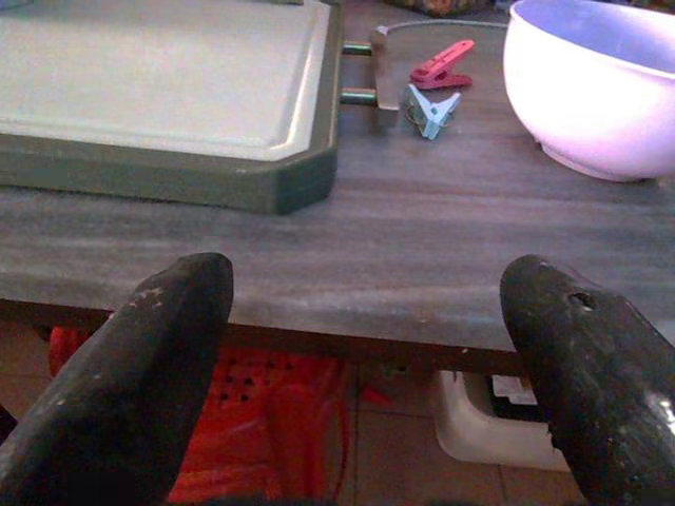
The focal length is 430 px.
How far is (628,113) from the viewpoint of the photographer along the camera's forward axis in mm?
174

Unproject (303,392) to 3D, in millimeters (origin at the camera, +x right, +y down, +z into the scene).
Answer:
(-38, 128, 397)

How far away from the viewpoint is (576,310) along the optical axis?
0.239ft

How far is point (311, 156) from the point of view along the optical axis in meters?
0.161

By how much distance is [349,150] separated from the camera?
0.211m

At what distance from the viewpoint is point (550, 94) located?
7.35 inches

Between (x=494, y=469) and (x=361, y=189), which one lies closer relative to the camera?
(x=361, y=189)

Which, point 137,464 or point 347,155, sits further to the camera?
point 347,155

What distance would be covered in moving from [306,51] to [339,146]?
0.072 meters

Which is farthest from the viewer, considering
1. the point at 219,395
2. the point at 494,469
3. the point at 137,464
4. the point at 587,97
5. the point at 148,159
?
the point at 494,469

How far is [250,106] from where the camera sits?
0.604ft

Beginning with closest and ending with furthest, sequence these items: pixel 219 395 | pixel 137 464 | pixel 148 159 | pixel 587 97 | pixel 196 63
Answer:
pixel 137 464 → pixel 148 159 → pixel 587 97 → pixel 196 63 → pixel 219 395

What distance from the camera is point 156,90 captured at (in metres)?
0.185

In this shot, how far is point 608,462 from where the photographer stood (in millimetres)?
61

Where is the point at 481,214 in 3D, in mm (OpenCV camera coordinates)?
(60, -18, 187)

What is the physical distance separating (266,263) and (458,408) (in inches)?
25.15

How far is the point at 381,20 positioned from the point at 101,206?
322 mm

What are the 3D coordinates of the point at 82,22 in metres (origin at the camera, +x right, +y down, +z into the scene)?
(-0.144, -0.129, 0.233)

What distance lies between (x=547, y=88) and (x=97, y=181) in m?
0.186

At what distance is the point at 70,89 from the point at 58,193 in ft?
0.167

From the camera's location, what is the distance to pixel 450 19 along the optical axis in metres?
0.415

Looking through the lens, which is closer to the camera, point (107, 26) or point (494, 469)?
point (107, 26)

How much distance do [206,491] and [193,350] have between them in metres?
0.396
